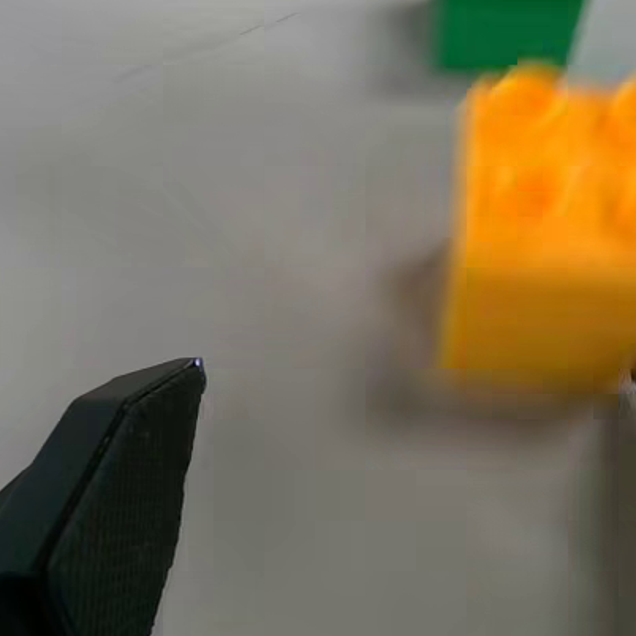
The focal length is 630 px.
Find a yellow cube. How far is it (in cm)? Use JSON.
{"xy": [581, 249], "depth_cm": 8.1}
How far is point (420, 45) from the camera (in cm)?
14.8
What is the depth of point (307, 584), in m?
0.090
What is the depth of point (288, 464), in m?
0.100
